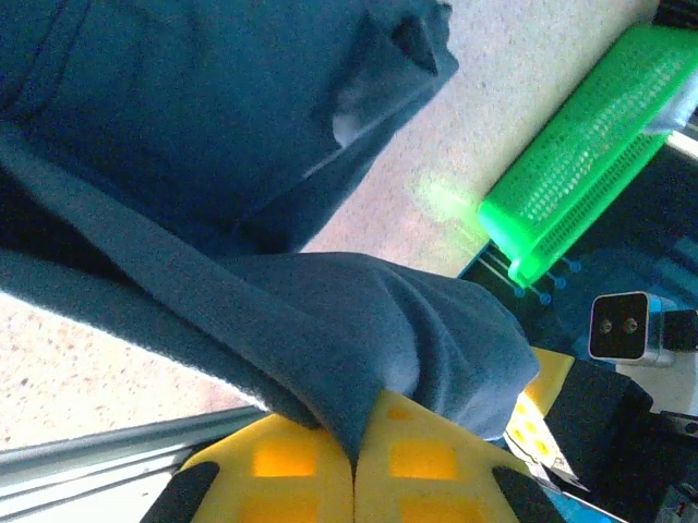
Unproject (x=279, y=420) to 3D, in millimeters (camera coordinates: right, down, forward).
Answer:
(-13, 29, 76)

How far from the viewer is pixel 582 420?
0.670ft

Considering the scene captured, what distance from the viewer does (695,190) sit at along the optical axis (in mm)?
671

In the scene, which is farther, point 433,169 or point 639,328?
point 433,169

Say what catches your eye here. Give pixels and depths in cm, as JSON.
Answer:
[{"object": "t-shirt", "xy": [218, 109], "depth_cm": 21.1}]

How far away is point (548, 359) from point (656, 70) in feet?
1.472

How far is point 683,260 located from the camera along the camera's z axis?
660 millimetres

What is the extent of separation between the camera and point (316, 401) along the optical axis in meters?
0.078

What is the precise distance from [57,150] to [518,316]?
0.722 metres

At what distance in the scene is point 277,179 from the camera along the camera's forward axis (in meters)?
0.260

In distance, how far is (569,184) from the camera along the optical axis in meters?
0.502

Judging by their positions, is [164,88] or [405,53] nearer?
[164,88]

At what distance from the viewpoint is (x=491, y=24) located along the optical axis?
1.063ft

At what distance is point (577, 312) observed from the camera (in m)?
0.707

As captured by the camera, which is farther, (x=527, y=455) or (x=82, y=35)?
(x=527, y=455)

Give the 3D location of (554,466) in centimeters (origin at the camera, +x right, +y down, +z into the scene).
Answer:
(10.3, 10.3, 21.0)

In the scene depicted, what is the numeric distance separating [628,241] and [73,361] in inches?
30.55

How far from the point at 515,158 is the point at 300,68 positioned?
404 mm
